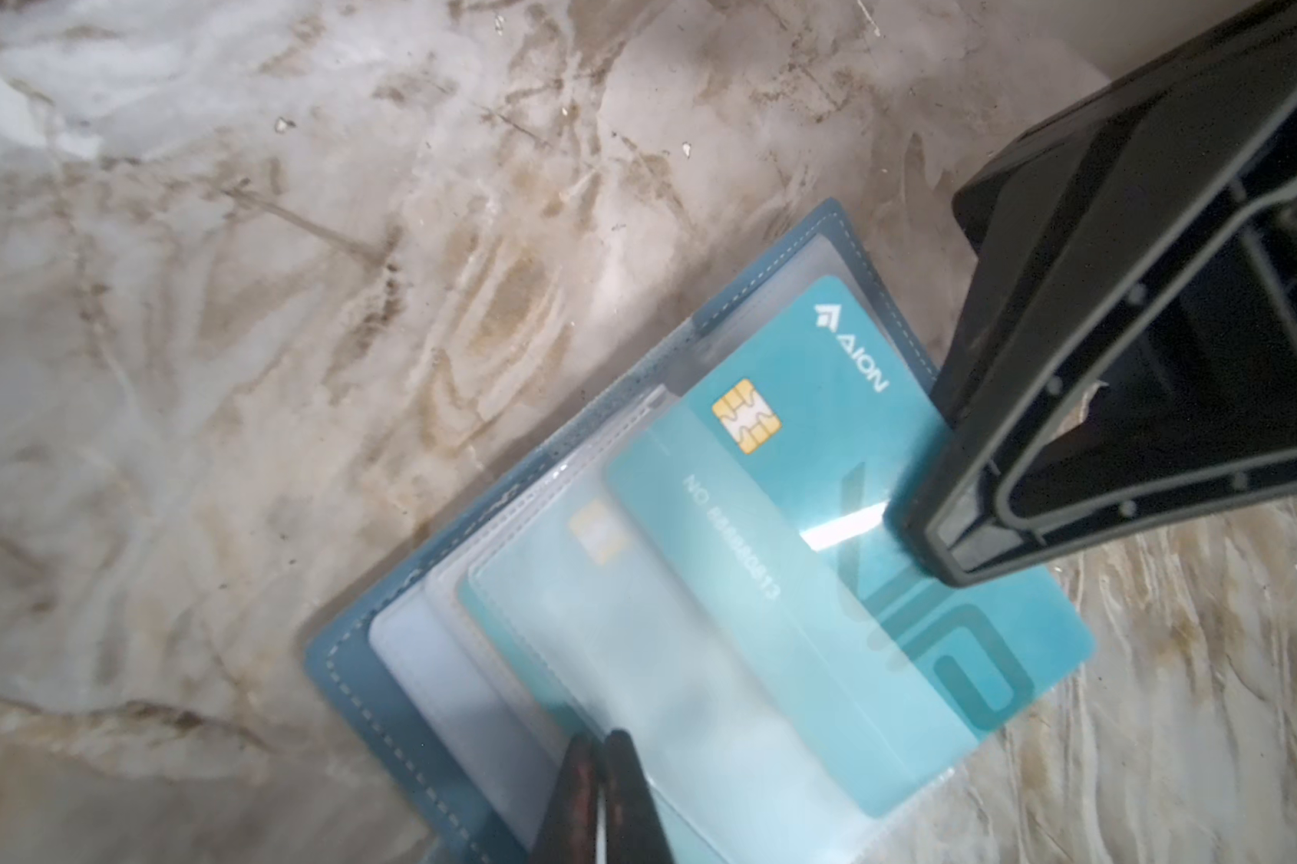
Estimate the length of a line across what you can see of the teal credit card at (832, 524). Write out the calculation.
Actual span ≈ 8.1 cm
Edge pixels: (713, 371), (992, 729)
Span in pixels = √((992 - 713)² + (729 - 371)²) = 454 px
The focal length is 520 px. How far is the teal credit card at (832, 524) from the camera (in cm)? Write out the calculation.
Depth = focal length × actual span / span in pixels = 520 × 8.1 / 454 = 9.3 cm
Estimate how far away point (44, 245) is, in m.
0.10
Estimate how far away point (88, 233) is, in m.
0.10
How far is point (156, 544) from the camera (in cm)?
9.3
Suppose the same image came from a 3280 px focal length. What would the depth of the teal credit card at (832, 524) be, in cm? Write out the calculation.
Depth = focal length × actual span / span in pixels = 3280 × 8.1 / 454 = 58.5 cm
